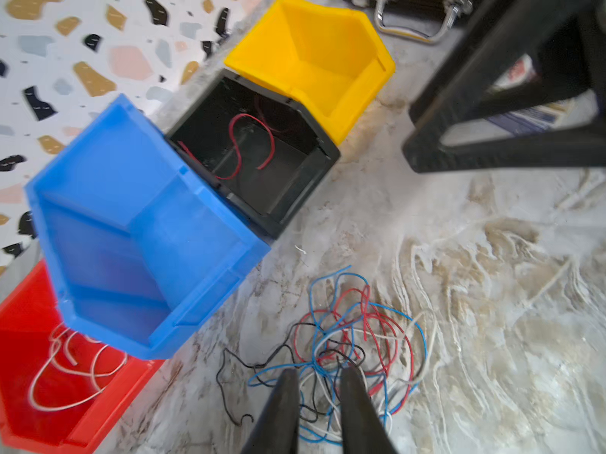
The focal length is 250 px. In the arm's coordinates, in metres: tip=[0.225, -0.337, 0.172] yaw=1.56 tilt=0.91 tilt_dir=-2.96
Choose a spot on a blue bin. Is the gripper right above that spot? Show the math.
Blue bin: at (130, 219)
Spot straight below the gripper: (361, 366)
Gap right in the image ≈ -0.318 m
Gap up in the image ≈ 0.180 m
Image right, in the arm's axes = (cos(yaw), sin(yaw)) = (cos(1.56), sin(1.56)) = (0.011, 1.000)
Image up, in the arm's axes = (-sin(yaw), cos(yaw)) = (-1.000, 0.011)
Move = gap right × image right + gap up × image up = -0.318 × (0.011, 1.000) + 0.180 × (-1.000, 0.011) = (-0.183, -0.316) m
New position = tip + move = (0.225, -0.337) + (-0.183, -0.316) = (0.042, -0.653) m
Distance to move = √((-0.183)² + (-0.316)²) = 0.365 m
Lined up (within 0.02 m)? 0.365 ≥ 0.02, so no
